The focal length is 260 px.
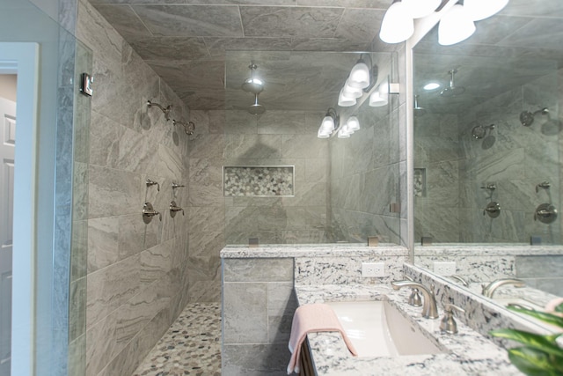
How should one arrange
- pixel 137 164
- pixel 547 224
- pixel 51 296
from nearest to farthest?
pixel 547 224
pixel 51 296
pixel 137 164

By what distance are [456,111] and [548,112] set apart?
0.44 metres

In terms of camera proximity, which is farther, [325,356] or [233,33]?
[233,33]

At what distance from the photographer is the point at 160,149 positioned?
2.59m

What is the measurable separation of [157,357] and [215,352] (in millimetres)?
490

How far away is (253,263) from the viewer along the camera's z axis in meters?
1.52

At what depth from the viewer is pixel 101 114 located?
1.67 m

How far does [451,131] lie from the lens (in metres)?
1.19

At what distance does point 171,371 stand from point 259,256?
1.37m

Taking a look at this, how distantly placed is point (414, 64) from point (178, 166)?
2586mm

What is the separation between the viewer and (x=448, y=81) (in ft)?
4.00

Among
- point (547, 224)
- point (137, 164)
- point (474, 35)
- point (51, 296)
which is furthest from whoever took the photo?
point (137, 164)

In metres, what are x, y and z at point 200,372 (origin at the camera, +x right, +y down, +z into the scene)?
(-0.63, 1.43, 1.98)

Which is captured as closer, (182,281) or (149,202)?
(149,202)

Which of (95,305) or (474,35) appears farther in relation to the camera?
(95,305)

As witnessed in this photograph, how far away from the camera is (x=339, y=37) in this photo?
184 cm

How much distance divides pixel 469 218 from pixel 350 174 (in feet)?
2.83

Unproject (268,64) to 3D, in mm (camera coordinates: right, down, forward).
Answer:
(-88, -851, 1766)

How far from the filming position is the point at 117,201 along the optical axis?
1.84 metres

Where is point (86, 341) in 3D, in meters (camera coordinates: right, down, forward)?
(-1.17, 0.92, 1.53)

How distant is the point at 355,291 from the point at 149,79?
8.03ft

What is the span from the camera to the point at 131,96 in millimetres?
2045

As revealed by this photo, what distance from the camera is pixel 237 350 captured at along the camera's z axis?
151 centimetres
